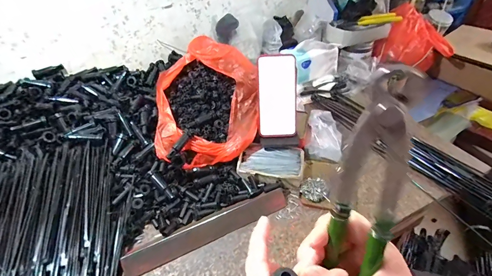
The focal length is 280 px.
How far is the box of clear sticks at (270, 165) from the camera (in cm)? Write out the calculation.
Edge pixels: (239, 157), (304, 170)
True span parallel to the image plane ≈ 13.3 cm
Span in pixels = √((304 - 239)² + (170 - 157)²) = 66 px
Depth = focal length × true span / span in pixels = 280 × 13.3 / 66 = 56.4 cm
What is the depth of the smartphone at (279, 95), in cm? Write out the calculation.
Edge pixels: (276, 54), (278, 136)
True span parallel to the image plane ≈ 16.7 cm
Span in pixels = √((278 - 276)² + (136 - 54)²) = 82 px
Depth = focal length × true span / span in pixels = 280 × 16.7 / 82 = 57.0 cm
